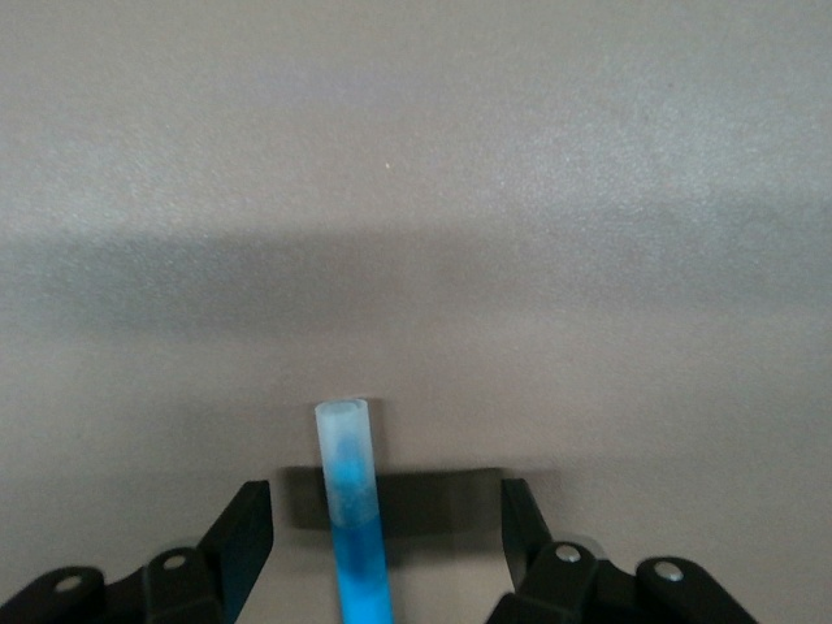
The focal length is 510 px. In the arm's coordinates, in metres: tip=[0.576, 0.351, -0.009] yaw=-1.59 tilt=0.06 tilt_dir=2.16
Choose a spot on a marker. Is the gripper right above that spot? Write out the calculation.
Marker: pixel (351, 521)
Going straight down, the gripper lands at: (385, 497)
Error right in the image ≈ -0.008 m
Error up in the image ≈ 0.001 m
Image right, in the arm's axes = (cos(yaw), sin(yaw)) = (cos(-1.59), sin(-1.59)) = (-0.019, -1.000)
Image up, in the arm's axes = (-sin(yaw), cos(yaw)) = (1.000, -0.019)
Move = error right × image right + error up × image up = -0.008 × (-0.019, -1.000) + 0.001 × (1.000, -0.019) = (0.001, 0.008) m
Target = tip + move = (0.576, 0.351) + (0.001, 0.008) = (0.577, 0.359) m
Length of the move = √(0.001² + 0.008²) = 0.008 m
Lined up (within 0.02 m)? 0.008 < 0.02, so yes
